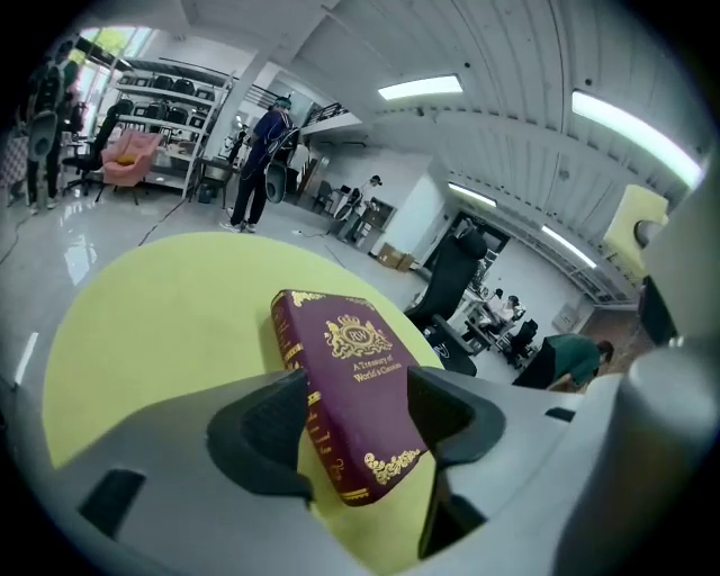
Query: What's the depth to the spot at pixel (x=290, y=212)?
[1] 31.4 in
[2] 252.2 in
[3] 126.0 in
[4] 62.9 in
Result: 3
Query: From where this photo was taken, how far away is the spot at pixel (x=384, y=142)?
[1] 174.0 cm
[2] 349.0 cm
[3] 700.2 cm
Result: 2
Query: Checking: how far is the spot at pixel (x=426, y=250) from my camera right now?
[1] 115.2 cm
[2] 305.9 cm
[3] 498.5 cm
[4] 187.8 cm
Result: 3
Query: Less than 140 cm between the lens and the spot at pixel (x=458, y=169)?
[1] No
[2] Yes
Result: 1
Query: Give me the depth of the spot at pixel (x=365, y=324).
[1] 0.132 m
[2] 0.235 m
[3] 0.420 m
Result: 2
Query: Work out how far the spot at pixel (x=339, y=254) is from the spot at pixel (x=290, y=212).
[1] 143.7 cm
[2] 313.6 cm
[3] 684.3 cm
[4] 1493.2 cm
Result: 1
